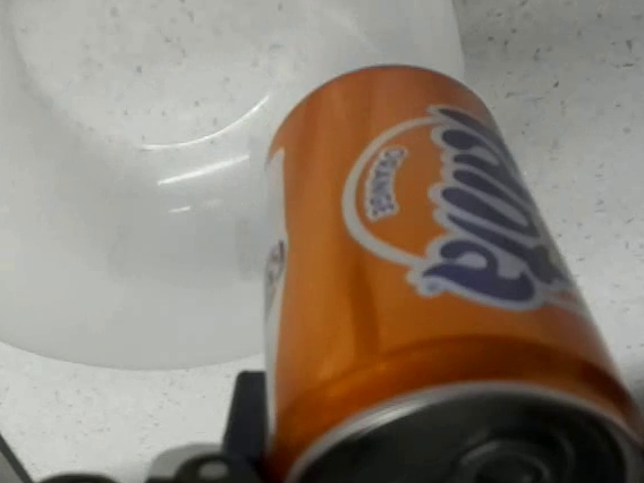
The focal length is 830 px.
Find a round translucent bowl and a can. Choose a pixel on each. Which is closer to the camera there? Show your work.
Round translucent bowl: pixel (47, 77), depth ≈ 32.8 cm
Can: pixel (459, 432), depth ≈ 12.2 cm
Depths: 12.2 < 32.8
Closer to the camera: can
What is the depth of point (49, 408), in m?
0.472
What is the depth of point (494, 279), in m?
0.129
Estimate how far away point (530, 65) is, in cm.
33.5
